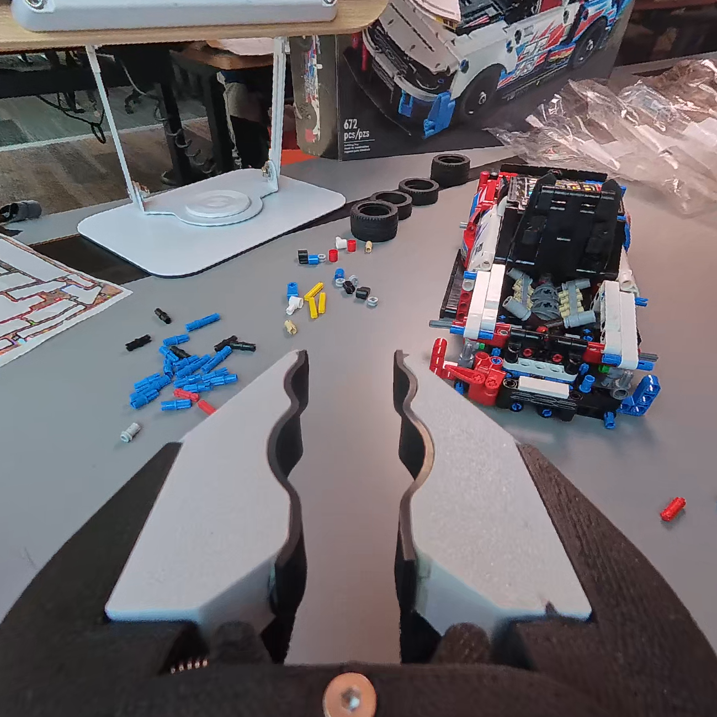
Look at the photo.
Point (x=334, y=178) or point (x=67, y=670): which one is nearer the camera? point (x=67, y=670)
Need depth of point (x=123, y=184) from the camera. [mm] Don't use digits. two thousand five hundred sixty millimetres
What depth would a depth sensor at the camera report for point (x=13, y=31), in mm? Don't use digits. two hundred ninety-one millimetres
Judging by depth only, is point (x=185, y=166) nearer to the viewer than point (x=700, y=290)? nope
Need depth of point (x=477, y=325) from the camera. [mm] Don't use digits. two hundred fifty-three millimetres
